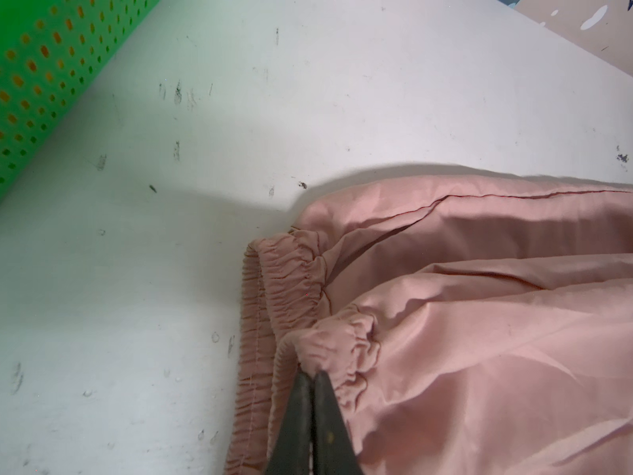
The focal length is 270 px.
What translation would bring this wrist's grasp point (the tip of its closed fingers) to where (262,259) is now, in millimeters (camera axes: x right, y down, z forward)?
(-29, -37, 63)

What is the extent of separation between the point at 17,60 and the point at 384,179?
19.8 centimetres

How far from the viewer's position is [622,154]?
37.0cm

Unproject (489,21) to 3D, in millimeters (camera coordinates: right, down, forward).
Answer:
(199, -232, 306)

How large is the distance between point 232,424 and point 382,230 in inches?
5.89

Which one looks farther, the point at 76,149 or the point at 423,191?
the point at 423,191

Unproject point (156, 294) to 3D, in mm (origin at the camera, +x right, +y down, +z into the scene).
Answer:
(-91, 30, 150)

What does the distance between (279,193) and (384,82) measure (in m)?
0.139

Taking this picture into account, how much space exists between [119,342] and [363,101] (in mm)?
230

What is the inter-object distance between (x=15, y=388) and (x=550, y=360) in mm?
315

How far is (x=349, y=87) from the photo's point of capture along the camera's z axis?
0.219 metres

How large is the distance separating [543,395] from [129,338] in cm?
26.5

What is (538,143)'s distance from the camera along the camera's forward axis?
0.304 m

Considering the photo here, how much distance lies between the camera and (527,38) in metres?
0.329

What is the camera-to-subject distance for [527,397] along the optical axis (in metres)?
0.185

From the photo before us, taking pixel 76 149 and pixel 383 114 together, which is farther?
pixel 383 114

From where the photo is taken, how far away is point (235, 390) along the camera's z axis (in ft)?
0.520

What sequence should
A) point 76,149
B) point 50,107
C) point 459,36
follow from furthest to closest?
point 459,36 → point 76,149 → point 50,107

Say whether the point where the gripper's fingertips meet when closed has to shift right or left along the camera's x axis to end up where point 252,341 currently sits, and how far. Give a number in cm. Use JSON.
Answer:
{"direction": "left", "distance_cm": 3.6}

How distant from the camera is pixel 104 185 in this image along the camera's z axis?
14.7 centimetres

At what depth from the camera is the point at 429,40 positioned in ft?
0.865

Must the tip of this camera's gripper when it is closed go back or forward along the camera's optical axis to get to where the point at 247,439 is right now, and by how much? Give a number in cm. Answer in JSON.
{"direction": "forward", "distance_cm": 5.6}

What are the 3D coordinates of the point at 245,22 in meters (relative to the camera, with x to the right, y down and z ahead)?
(-0.053, -0.149, 0.193)

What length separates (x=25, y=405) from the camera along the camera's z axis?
125 mm

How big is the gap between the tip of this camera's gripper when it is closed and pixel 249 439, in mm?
87

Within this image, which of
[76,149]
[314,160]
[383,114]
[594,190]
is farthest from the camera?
[594,190]
